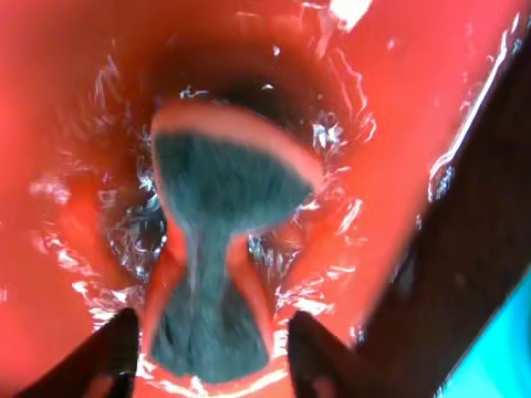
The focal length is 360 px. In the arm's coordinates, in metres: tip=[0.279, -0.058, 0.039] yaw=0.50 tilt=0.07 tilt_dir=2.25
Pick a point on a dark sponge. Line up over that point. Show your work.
Dark sponge: at (225, 177)
Spot straight below the gripper: (213, 287)
Offset right in the image ≈ 0.002 m
Offset up in the image ≈ 0.038 m
Image right, in the arm's axes = (cos(yaw), sin(yaw)) = (cos(0.50), sin(0.50)) = (0.878, 0.479)
Image up, in the arm's axes = (-sin(yaw), cos(yaw)) = (-0.479, 0.878)
Move = offset right × image right + offset up × image up = 0.002 × (0.878, 0.479) + 0.038 × (-0.479, 0.878) = (-0.016, 0.034) m
Target = tip + move = (0.279, -0.058) + (-0.016, 0.034) = (0.263, -0.024) m
Length of the move = √((-0.016)² + 0.034²) = 0.038 m
Lined up already (within 0.02 m)? 0.038 ≥ 0.02, so no
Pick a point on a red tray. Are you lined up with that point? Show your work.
Red tray: at (3, 166)
Spot straight below the gripper: (213, 287)
Offset right in the image ≈ -0.072 m
Offset up in the image ≈ 0.031 m
Image right, in the arm's axes = (cos(yaw), sin(yaw)) = (cos(0.50), sin(0.50)) = (0.878, 0.479)
Image up, in the arm's axes = (-sin(yaw), cos(yaw)) = (-0.479, 0.878)
Move = offset right × image right + offset up × image up = -0.072 × (0.878, 0.479) + 0.031 × (-0.479, 0.878) = (-0.078, -0.007) m
Target = tip + move = (0.279, -0.058) + (-0.078, -0.007) = (0.201, -0.065) m
Length of the move = √((-0.078)² + (-0.007)²) = 0.078 m
Lined up (within 0.02 m)? 0.078 ≥ 0.02, so no
